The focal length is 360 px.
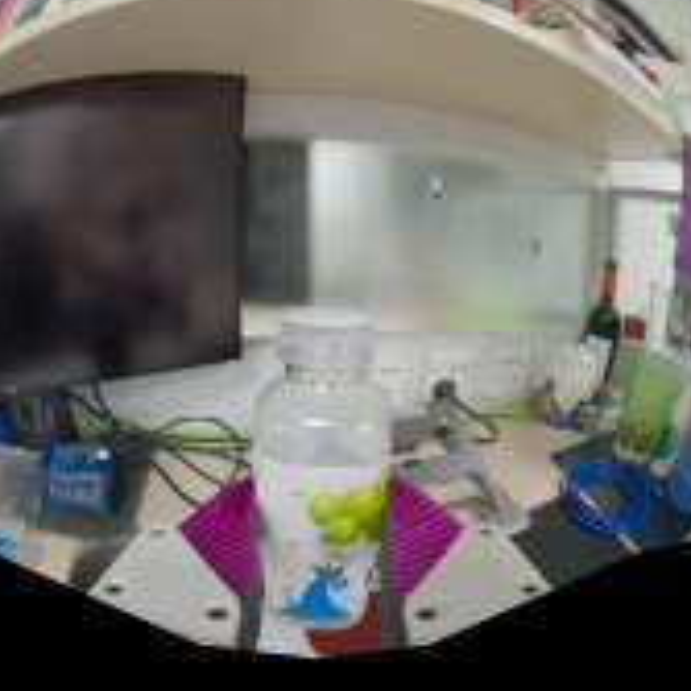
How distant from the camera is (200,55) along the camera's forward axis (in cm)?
22.4

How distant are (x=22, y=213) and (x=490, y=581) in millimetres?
404

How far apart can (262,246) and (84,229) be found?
0.22 meters

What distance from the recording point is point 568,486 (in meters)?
0.38

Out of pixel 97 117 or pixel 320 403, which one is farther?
pixel 97 117

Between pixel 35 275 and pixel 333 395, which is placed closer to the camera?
pixel 333 395

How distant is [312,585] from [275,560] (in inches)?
0.74

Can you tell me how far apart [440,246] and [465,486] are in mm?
322

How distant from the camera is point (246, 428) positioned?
485 millimetres

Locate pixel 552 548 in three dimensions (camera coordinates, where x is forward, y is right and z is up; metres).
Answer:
(0.302, 0.236, -0.227)

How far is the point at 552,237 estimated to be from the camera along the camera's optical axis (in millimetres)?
516

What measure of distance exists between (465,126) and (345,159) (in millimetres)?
182

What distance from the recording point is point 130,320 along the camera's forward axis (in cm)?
31.4

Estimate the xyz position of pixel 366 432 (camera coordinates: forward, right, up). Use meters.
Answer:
(0.113, 0.007, -0.028)

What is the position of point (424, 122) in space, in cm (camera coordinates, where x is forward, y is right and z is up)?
(40.0, 10.9, 28.9)

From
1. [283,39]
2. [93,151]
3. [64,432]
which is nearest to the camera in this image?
[283,39]

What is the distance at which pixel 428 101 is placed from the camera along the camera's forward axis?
0.36 meters

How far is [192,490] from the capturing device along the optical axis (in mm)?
386

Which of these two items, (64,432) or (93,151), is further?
(64,432)

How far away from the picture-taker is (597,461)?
1.410ft

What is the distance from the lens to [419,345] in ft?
1.64

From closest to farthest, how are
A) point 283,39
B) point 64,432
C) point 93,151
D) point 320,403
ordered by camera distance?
point 320,403 → point 283,39 → point 93,151 → point 64,432

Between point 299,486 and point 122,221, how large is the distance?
0.30 meters
